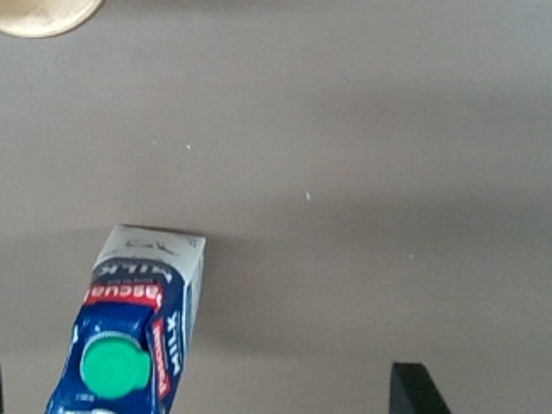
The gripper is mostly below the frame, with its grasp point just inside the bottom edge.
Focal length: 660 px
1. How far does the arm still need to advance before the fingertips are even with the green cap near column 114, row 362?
Approx. 17.9 centimetres
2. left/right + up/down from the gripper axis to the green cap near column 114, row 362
Left 5.6 centimetres, down 6.5 centimetres
